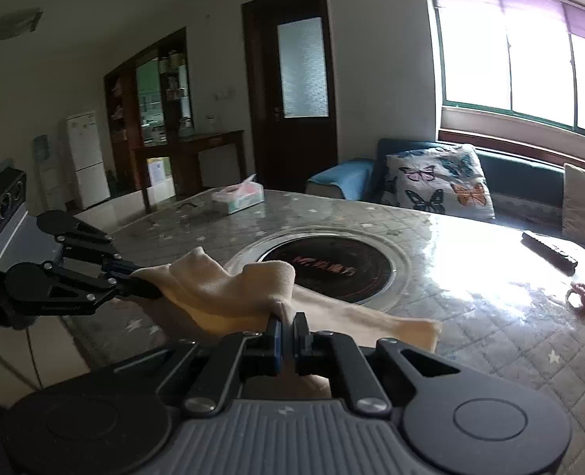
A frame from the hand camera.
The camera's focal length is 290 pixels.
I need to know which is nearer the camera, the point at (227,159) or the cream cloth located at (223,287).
The cream cloth located at (223,287) sits closer.

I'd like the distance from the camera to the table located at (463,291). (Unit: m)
Around 0.39 m.

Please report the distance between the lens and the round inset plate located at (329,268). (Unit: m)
It's about 0.50 m away.

